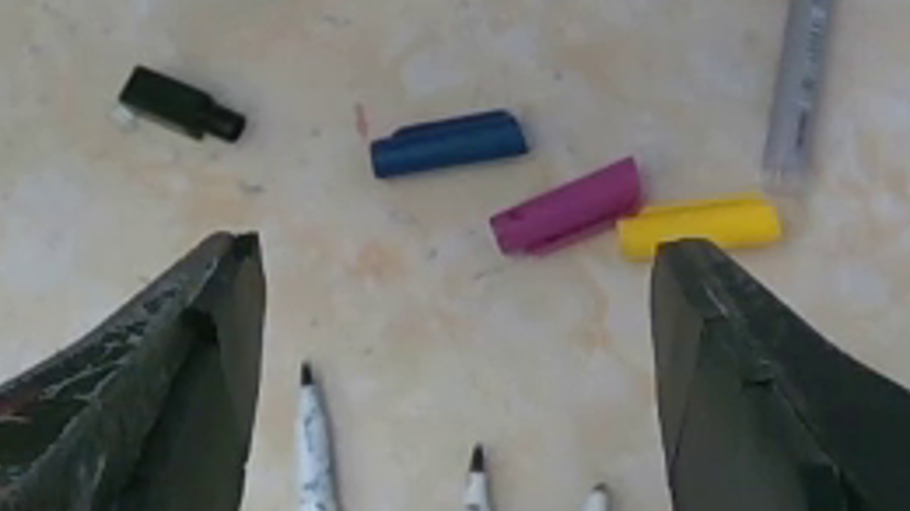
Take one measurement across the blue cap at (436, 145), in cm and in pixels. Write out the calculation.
Actual span ≈ 4.0 cm
Edge pixels: (374, 156), (522, 131)
Apparent span = √((522 − 374)² + (156 − 131)²) = 150 px
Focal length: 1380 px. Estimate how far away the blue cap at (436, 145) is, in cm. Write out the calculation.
Depth = focal length × actual span / apparent span = 1380 × 4.0 / 150 = 36.8 cm
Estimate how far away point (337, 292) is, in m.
0.366
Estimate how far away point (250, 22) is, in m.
0.395
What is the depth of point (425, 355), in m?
0.359
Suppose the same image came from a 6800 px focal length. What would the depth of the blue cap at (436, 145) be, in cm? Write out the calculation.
Depth = focal length × actual span / apparent span = 6800 × 4.0 / 150 = 181.3 cm
